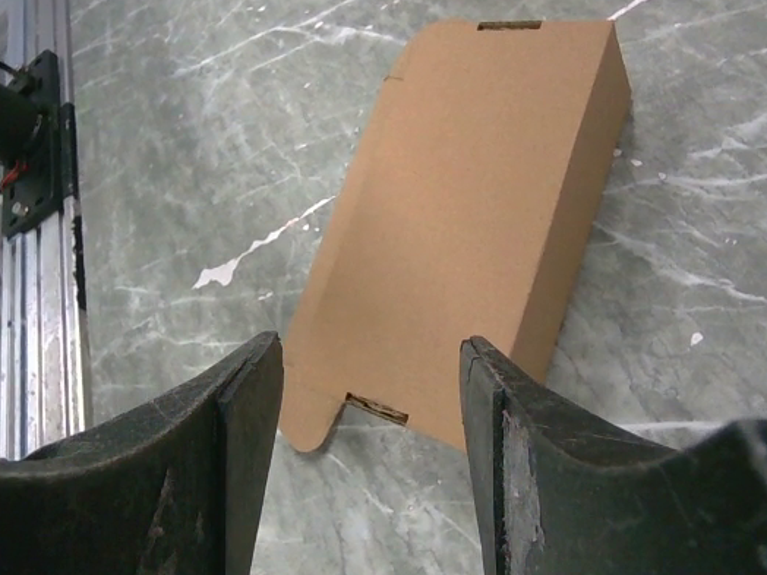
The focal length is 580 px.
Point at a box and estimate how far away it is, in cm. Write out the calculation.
Position in the image: (458, 228)
Edge pixels: (396, 421), (520, 22)
Apparent span = √((520 − 396)² + (421 − 22)²) = 418 px
Actual span ≈ 17.9 cm
Depth = focal length × actual span / apparent span = 580 × 17.9 / 418 = 24.8 cm
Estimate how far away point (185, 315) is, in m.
0.371
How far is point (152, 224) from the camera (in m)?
0.417
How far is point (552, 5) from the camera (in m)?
0.311
